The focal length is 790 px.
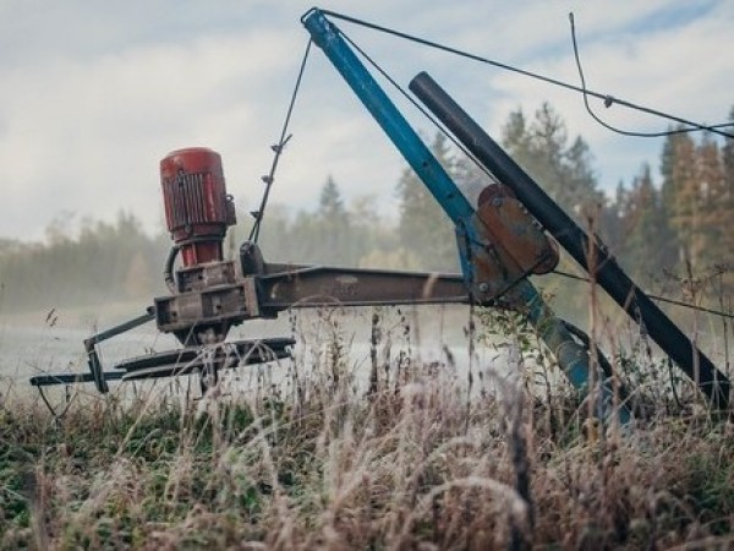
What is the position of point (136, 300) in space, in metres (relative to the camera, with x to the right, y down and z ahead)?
(-17.15, 1.86, 58.88)

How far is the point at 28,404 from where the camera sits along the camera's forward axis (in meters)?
5.97

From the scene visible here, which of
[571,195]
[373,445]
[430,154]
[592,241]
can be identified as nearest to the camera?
[592,241]

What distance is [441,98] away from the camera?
4.99 meters

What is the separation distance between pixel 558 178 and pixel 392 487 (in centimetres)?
4640

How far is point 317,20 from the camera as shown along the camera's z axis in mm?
5098

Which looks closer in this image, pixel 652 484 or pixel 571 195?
pixel 652 484

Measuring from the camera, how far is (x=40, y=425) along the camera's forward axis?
527cm

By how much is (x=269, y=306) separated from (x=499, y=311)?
4.75 ft

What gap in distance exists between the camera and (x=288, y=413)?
16.1 feet

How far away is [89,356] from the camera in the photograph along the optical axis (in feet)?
17.9

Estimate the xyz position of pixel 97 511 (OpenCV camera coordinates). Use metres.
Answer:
(-1.14, 0.99, 3.33)

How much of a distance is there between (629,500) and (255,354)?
9.30ft

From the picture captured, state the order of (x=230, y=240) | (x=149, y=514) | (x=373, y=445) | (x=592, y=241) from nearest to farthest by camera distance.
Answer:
1. (x=592, y=241)
2. (x=149, y=514)
3. (x=373, y=445)
4. (x=230, y=240)

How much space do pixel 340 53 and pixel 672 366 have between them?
2.89m

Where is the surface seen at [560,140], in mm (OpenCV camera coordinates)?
(12336, -8600, 50375)

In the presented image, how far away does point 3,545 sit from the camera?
3115 mm

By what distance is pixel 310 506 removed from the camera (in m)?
3.31

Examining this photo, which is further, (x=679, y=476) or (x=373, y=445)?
(x=373, y=445)

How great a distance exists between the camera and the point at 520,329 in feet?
15.4

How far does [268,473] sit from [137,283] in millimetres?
59669

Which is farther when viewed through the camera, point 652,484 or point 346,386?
point 346,386

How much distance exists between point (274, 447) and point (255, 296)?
1.21 m
